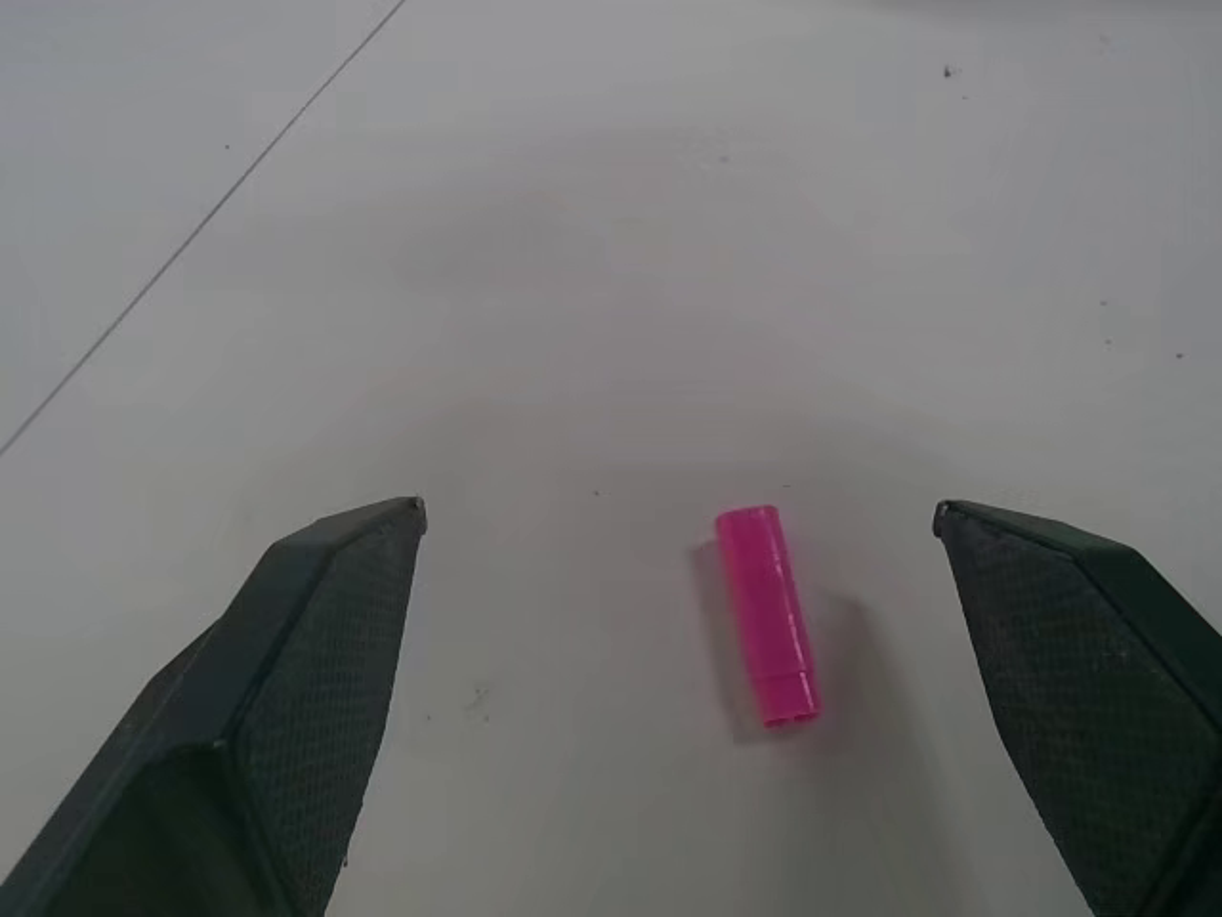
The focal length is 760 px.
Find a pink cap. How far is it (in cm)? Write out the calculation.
Location: (768, 616)
Endpoints: (742, 509), (792, 723)
Size in pixels = sqrt((792 - 742)^2 + (723 - 509)^2) = 220 px
True size ≈ 3.2 cm
Depth = focal length * true size / size in pixels = 760 * 3.2 / 220 = 11.1 cm
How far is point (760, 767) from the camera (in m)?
0.106
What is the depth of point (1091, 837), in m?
0.069
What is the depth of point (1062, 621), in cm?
7.3
